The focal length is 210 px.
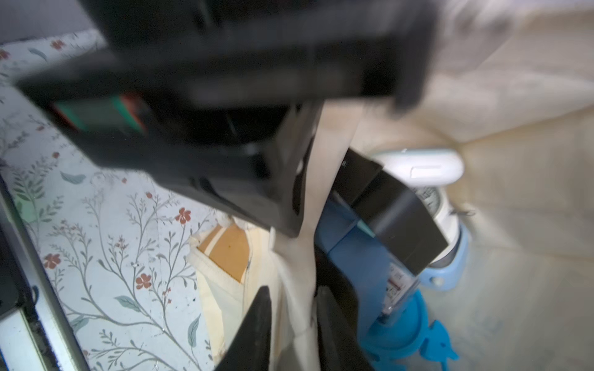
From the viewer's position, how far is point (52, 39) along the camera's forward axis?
330 mm

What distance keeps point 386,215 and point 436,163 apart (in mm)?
111

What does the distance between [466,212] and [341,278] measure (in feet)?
0.636

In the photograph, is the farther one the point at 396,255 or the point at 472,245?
the point at 472,245

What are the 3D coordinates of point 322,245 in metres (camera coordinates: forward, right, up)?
(0.152, 0.021, -0.044)

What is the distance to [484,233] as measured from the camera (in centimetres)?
23.3

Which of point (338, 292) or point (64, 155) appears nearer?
point (338, 292)

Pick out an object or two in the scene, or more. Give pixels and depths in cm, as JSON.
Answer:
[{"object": "alarm clock", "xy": [445, 218], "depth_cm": 23.6}]

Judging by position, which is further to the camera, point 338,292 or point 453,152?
point 453,152

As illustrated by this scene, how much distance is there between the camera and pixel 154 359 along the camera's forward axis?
213mm

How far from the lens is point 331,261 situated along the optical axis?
5.79 inches

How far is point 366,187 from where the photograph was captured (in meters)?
0.160

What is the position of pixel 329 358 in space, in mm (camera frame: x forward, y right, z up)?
(63, 11, -50)

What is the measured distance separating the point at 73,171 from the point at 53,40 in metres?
0.236

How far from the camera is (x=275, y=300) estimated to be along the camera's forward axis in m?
0.097

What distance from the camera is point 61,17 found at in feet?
1.198

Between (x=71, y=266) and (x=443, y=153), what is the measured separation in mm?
412

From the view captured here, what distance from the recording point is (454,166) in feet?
0.695
